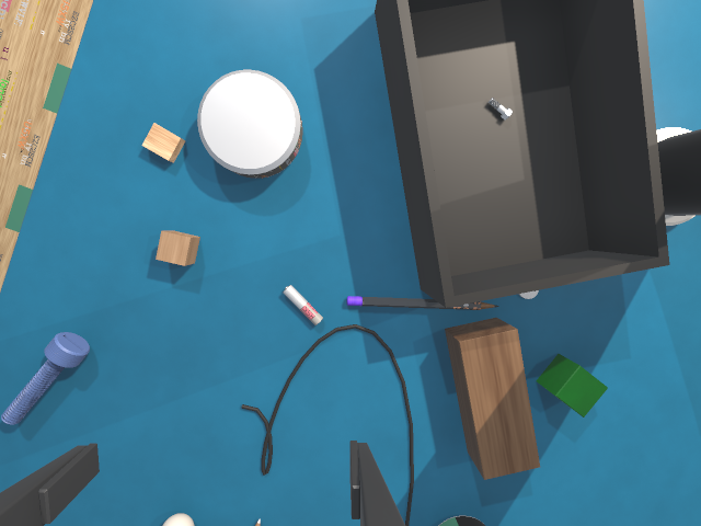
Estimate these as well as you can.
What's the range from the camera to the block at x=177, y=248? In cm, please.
roughly 34.1 cm
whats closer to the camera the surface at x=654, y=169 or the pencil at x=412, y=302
the surface at x=654, y=169
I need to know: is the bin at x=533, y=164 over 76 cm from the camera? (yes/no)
no
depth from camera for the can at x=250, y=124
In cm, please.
roughly 32.4 cm
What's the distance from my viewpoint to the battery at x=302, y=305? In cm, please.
roughly 36.6 cm
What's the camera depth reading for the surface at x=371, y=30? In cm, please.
roughly 35.5 cm
